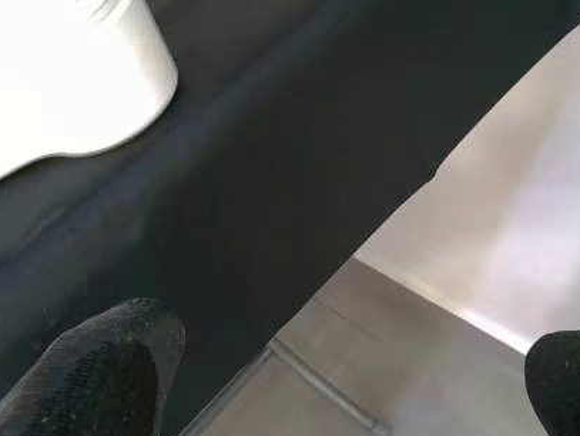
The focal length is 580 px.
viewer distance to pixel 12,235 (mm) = 226
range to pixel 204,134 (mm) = 244
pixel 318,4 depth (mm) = 276
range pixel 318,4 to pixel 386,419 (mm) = 665
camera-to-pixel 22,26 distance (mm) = 205
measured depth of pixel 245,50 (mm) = 267
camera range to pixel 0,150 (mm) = 244
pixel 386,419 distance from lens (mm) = 803
